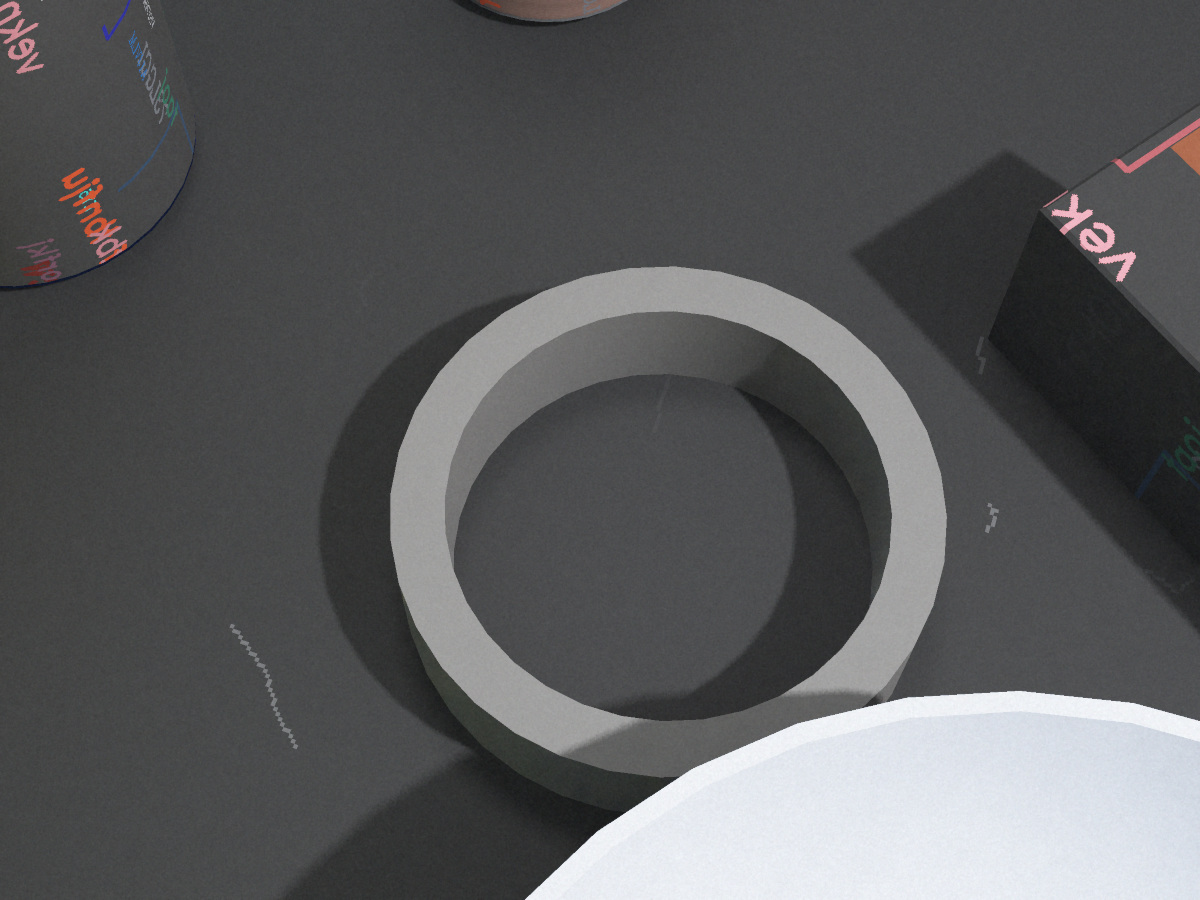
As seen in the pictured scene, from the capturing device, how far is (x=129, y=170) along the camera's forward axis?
0.35 metres

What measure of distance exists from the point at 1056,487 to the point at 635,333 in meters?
0.08

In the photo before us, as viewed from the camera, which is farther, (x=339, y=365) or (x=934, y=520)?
(x=339, y=365)

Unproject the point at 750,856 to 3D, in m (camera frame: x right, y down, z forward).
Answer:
(0.022, 0.060, 0.279)

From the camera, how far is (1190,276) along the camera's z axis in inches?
12.37

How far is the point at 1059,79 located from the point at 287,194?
0.523 ft

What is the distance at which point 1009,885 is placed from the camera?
0.954 feet

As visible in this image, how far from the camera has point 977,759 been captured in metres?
0.28

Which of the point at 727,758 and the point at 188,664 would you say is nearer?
the point at 727,758

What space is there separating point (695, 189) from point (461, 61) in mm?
57

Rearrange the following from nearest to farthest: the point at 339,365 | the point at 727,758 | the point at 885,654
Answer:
the point at 727,758 → the point at 885,654 → the point at 339,365

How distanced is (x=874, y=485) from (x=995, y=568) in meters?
0.03

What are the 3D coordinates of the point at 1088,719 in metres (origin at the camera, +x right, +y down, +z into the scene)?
(0.070, 0.038, 0.268)

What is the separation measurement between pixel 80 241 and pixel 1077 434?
19.0cm

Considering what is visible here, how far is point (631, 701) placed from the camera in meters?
0.33

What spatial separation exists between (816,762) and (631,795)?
0.165ft

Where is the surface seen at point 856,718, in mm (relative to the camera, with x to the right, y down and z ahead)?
(36, 38, 268)

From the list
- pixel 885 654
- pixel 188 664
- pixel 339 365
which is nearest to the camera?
pixel 885 654

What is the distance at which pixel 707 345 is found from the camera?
346 millimetres

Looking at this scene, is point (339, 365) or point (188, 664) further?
point (339, 365)

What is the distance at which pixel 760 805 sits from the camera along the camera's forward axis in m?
0.27

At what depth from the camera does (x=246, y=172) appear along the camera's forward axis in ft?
1.24

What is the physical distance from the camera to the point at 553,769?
1.019 feet
